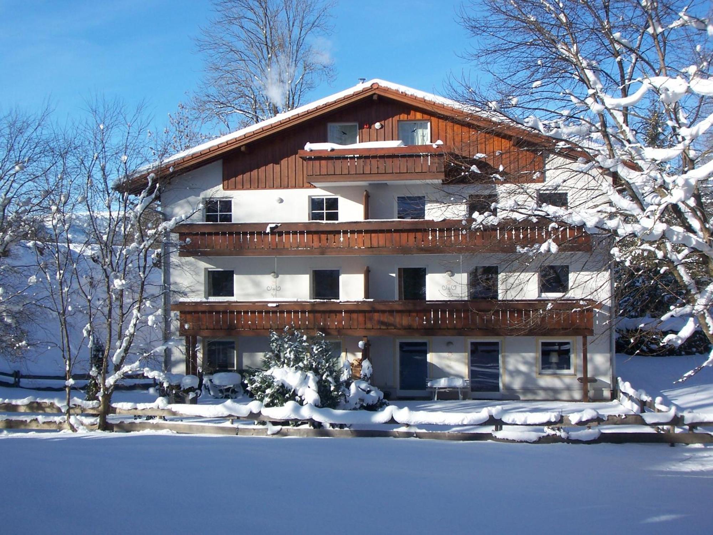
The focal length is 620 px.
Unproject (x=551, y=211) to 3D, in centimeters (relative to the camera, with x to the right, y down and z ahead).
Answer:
(303, -87, 955)

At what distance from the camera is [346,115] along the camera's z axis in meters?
22.4

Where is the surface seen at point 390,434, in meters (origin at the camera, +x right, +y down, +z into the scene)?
(0.65, 3.21, 11.81)

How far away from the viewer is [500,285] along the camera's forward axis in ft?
69.5

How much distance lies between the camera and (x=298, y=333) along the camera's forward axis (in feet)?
56.3

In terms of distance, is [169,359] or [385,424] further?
[169,359]

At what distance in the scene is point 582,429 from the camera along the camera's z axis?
1330 cm

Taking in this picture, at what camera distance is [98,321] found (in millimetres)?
29922

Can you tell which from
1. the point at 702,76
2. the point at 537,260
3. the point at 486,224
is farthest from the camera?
the point at 537,260

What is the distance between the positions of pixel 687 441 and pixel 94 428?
12.6 m

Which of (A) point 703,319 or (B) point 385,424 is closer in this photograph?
(A) point 703,319

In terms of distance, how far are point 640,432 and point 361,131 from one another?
46.5ft

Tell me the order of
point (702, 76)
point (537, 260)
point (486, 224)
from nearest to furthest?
point (702, 76) < point (486, 224) < point (537, 260)

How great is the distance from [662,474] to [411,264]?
13.3m

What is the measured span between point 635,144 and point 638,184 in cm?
67

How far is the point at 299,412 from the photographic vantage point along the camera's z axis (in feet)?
40.2

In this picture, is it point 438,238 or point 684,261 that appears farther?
point 438,238

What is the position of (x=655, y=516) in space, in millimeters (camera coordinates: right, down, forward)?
(3215, 2678, 6621)

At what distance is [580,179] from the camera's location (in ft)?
35.3

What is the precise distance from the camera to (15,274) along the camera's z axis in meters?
23.5

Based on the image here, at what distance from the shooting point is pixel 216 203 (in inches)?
901

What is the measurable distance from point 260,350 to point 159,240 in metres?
5.91

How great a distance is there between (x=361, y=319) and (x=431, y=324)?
2.33 meters
